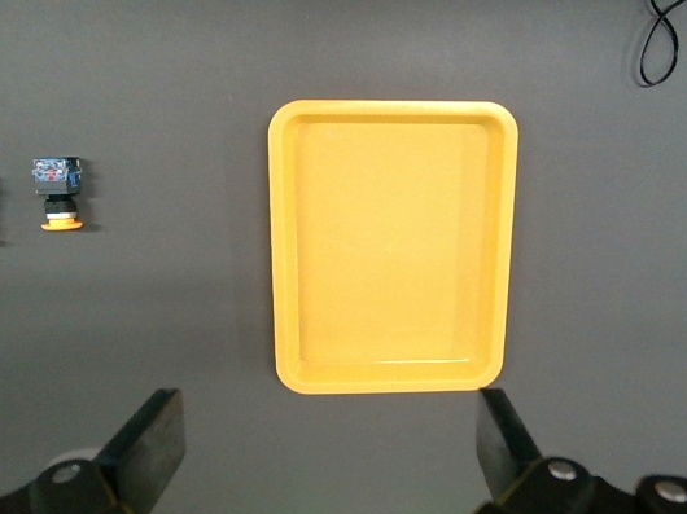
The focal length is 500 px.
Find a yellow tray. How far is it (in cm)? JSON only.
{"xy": [392, 194], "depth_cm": 57.2}
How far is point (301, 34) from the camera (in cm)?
53.6
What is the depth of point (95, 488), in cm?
9.9
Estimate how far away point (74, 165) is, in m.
0.544
